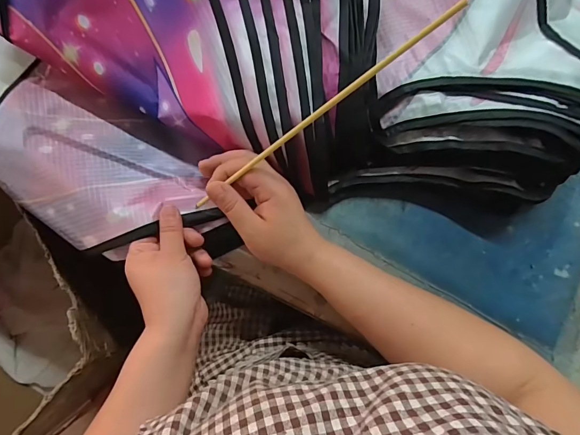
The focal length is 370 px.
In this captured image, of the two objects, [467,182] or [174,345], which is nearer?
[174,345]

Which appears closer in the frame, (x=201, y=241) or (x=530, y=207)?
(x=201, y=241)

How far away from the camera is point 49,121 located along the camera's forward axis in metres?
0.394

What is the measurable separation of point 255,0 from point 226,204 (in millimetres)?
204

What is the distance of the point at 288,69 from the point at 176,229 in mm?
191

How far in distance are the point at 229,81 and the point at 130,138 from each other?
0.443 feet

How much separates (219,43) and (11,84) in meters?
0.246

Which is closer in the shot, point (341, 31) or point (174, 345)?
point (174, 345)

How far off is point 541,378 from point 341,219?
228 mm

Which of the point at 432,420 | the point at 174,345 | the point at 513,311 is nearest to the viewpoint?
the point at 432,420

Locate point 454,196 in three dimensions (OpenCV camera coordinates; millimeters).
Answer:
(186, -24, 432)

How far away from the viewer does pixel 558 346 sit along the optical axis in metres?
0.421

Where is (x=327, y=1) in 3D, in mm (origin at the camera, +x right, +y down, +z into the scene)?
(37, -217, 382)

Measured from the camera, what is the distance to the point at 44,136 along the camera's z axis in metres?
0.389

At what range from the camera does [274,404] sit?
0.728ft

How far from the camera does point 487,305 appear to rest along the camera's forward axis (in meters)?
0.422

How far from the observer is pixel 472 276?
42.7cm

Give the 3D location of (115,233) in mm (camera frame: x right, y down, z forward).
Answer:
(-181, 17, 378)

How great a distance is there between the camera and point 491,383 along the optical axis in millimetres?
302

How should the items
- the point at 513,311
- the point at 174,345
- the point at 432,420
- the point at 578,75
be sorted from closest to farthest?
1. the point at 432,420
2. the point at 174,345
3. the point at 578,75
4. the point at 513,311

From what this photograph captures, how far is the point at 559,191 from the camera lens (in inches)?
17.74

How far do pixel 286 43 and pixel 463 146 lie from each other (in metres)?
0.200

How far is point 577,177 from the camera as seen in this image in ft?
1.480
